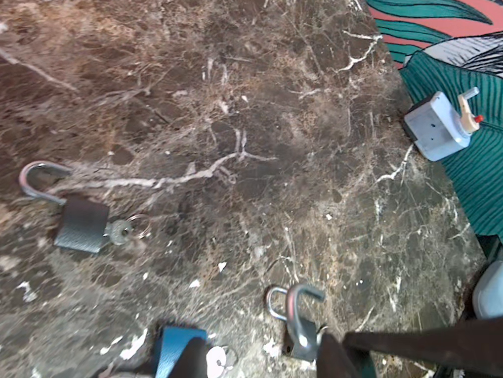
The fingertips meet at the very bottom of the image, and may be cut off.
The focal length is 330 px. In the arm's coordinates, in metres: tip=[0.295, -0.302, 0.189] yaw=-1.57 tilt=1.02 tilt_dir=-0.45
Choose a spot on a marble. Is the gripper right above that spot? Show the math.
Marble: at (130, 29)
Spot straight below the gripper: (104, 333)
Error right in the picture ≈ -0.017 m (as if seen from straight overhead; perspective puts the point's pixel right of the landing spot)
Error up in the picture ≈ 0.231 m
Picture right, in the arm's axes = (cos(yaw), sin(yaw)) = (cos(-1.57), sin(-1.57)) = (0.001, -1.000)
Picture up, in the arm's axes = (-sin(yaw), cos(yaw)) = (1.000, 0.001)
Move = error right × picture right + error up × picture up = -0.017 × (0.001, -1.000) + 0.231 × (1.000, 0.001) = (0.231, 0.017) m
New position = tip + move = (0.295, -0.302) + (0.231, 0.017) = (0.526, -0.285) m
Length of the move = √(0.231² + 0.017²) = 0.232 m
Lined up (within 0.02 m)? 0.232 ≥ 0.02, so no
